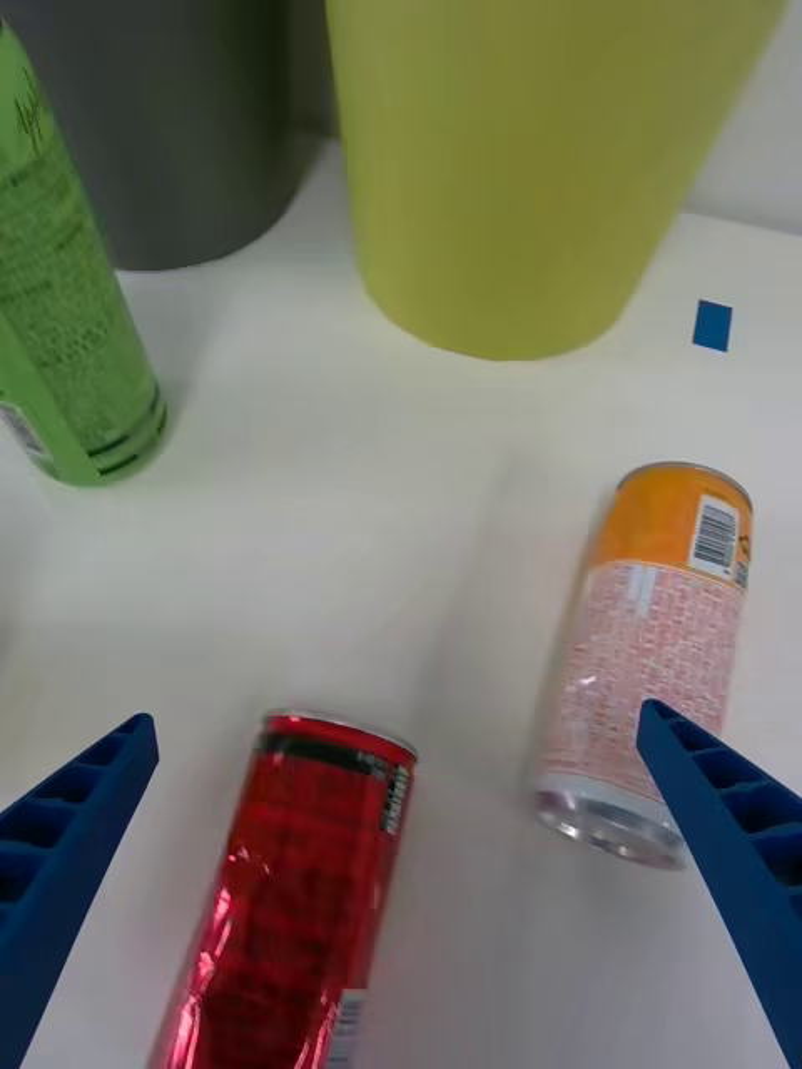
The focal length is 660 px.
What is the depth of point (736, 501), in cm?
23.5
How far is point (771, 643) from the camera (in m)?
0.264
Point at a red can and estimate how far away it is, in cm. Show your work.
Location: (293, 912)
Edge pixels: (212, 887), (379, 926)
Size in the image = √((379 − 212)² + (926 − 887)²) = 171 px
Physical size ≈ 4.6 cm
Distance = focal length × physical size / size in the image = 660 × 4.6 / 171 = 17.8 cm
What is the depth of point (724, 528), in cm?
22.8
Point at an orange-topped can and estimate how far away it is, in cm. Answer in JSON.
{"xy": [645, 670], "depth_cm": 20.6}
